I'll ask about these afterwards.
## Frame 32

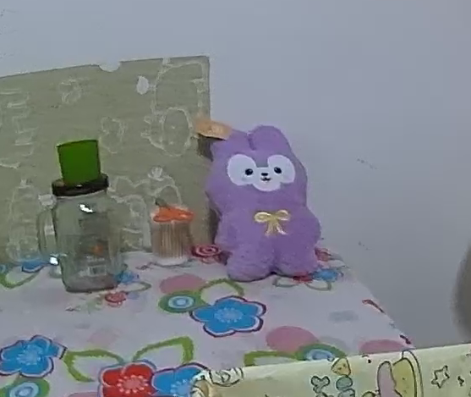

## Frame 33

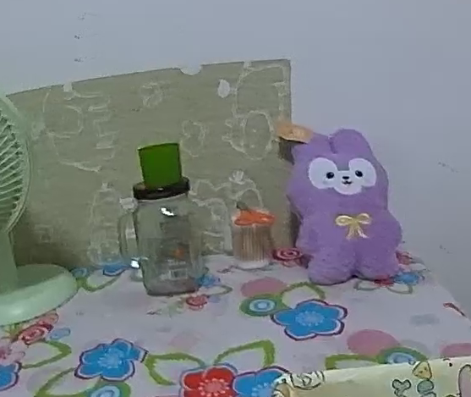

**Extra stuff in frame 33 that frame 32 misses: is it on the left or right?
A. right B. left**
B.

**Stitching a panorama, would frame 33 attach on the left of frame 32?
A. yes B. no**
A.

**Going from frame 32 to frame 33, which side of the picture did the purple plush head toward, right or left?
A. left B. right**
B.

